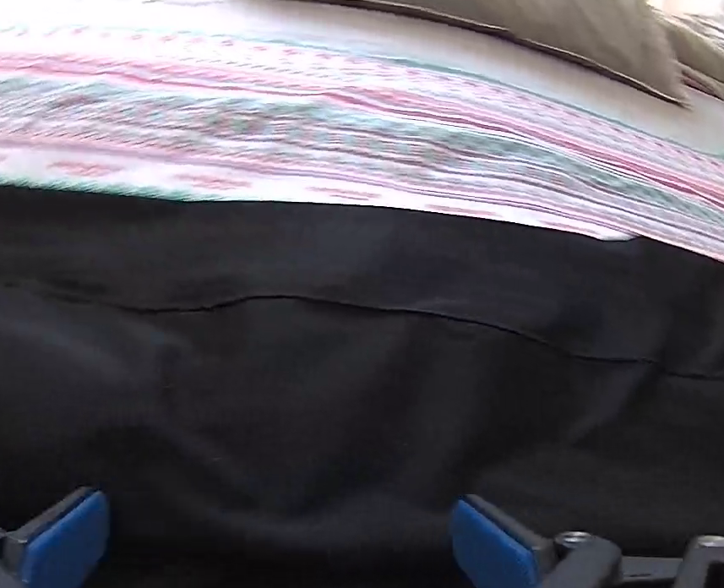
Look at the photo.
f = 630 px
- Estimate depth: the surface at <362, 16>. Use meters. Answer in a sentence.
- The surface at <362, 16> sits 0.718 m from the camera.
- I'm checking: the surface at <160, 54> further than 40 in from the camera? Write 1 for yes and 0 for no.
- 0
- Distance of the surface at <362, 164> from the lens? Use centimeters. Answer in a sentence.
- The depth of the surface at <362, 164> is 38.1 cm.
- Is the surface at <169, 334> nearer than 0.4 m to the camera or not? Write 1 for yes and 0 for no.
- 1
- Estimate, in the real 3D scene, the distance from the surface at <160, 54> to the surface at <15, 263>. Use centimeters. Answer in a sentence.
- From the surface at <160, 54> to the surface at <15, 263> it is 30.4 cm.
